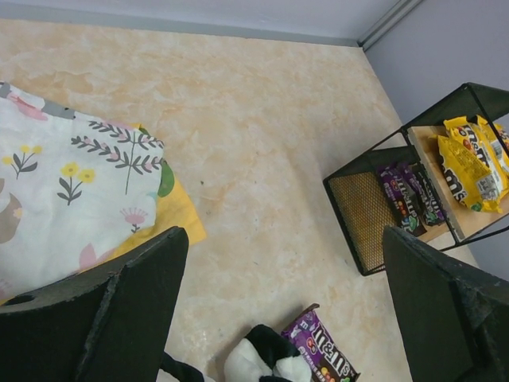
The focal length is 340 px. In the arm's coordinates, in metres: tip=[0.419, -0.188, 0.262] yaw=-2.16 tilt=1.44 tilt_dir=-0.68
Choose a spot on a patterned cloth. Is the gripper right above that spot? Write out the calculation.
Patterned cloth: pixel (52, 178)
Where the gripper would land: (143, 321)
Error right in the picture: about -0.107 m
Error up in the picture: about 0.101 m
Picture right, in the arm's axes = (cos(yaw), sin(yaw)) = (cos(-2.16), sin(-2.16)) = (-0.556, -0.831)
Picture up, in the arm's axes = (-sin(yaw), cos(yaw)) = (0.831, -0.556)
Move = error right * picture right + error up * picture up = -0.107 * (-0.556, -0.831) + 0.101 * (0.831, -0.556) = (0.143, 0.033) m
New position = tip + move = (0.419, -0.188) + (0.143, 0.033) = (0.562, -0.155) m
Distance to move = sqrt(0.143^2 + 0.033^2) = 0.147 m
Lined up (within 0.02 m)? 0.147 >= 0.02, so no
